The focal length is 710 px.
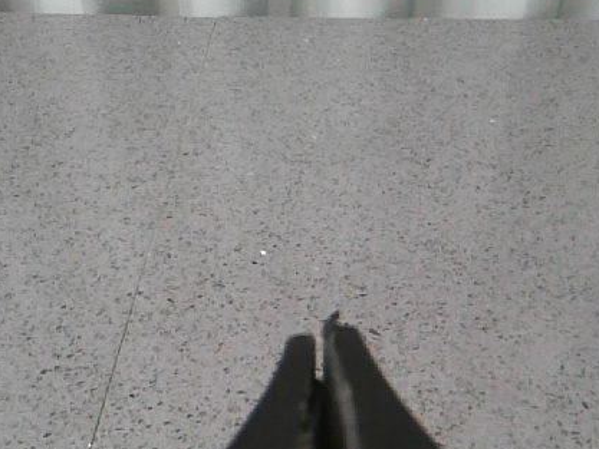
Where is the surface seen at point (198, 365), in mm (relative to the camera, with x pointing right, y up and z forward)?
(-47, -66, 338)

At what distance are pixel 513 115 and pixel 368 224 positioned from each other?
0.164m

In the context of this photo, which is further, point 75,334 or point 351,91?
point 351,91

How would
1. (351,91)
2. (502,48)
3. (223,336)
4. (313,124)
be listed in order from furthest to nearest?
1. (502,48)
2. (351,91)
3. (313,124)
4. (223,336)

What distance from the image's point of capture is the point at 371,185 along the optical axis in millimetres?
441

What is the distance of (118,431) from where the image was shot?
1.025 feet

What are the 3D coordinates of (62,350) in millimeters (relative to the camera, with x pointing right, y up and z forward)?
(-113, -60, 345)

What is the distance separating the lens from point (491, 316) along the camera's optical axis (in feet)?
1.184

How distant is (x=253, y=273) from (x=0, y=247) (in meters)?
0.143

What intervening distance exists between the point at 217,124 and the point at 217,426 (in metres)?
0.241

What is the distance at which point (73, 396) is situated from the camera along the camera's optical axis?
0.326 meters

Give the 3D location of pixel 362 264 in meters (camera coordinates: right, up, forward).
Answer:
(0.035, -0.022, 0.389)

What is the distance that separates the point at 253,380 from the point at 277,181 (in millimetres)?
151

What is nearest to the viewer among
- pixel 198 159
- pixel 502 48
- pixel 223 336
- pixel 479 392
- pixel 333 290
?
pixel 479 392

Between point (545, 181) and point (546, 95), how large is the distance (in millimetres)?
109

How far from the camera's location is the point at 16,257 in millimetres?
394

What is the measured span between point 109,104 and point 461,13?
334mm

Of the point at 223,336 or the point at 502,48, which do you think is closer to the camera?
the point at 223,336

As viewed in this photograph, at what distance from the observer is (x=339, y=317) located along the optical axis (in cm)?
35.9

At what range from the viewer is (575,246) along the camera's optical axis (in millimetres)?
399

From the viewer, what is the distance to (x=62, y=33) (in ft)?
1.954

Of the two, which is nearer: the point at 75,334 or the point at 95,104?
the point at 75,334

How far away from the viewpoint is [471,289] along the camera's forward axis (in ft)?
1.229
